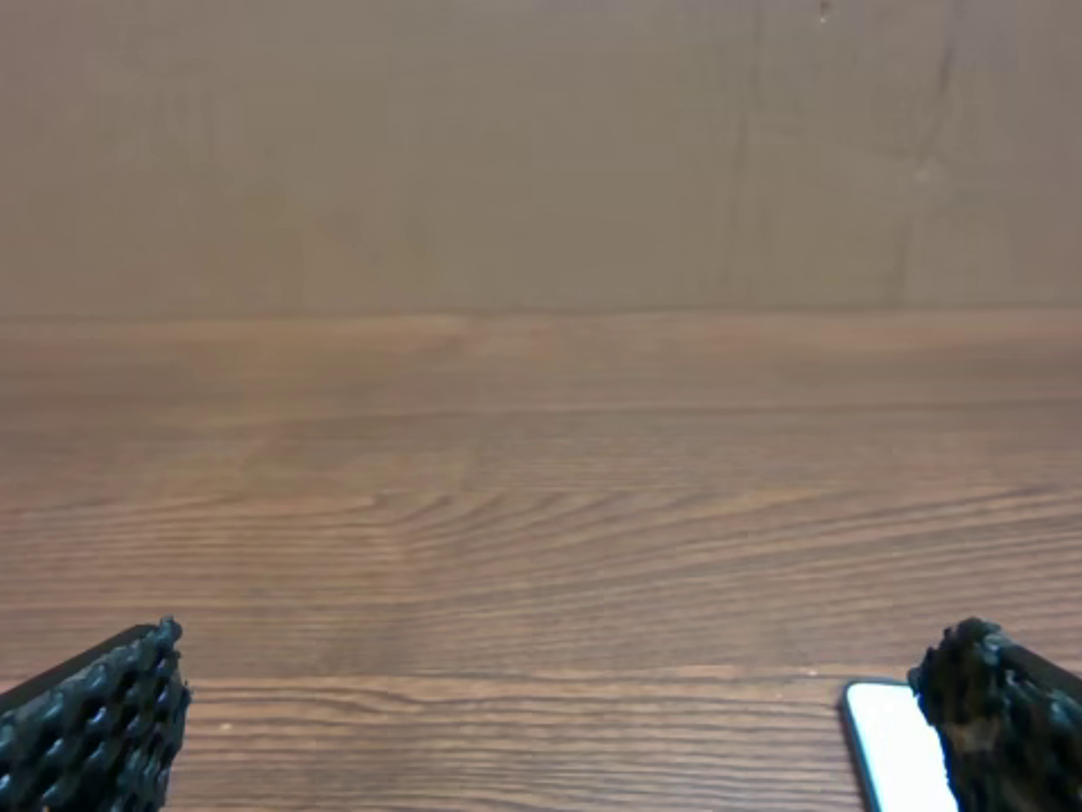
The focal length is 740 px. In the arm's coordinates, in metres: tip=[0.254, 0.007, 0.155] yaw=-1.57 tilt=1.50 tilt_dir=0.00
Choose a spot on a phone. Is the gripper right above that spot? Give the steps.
Phone: pixel (896, 740)
Where the gripper would land: below the picture
Error right in the picture ~ 0.134 m
Error up in the picture ~ 0.105 m
Picture right, in the arm's axes = (cos(yaw), sin(yaw)) = (cos(-1.57), sin(-1.57)) = (0.001, -1.000)
Picture up, in the arm's axes = (-sin(yaw), cos(yaw)) = (1.000, 0.001)
Move = error right * picture right + error up * picture up = 0.134 * (0.001, -1.000) + 0.105 * (1.000, 0.001) = (0.105, -0.134) m
Goal = tip + move = (0.254, 0.007) + (0.105, -0.134) = (0.359, -0.127) m
Distance to move = sqrt(0.105**2 + (-0.134)**2) = 0.170 m
Lined up (within 0.02 m)? 0.170 >= 0.02, so no
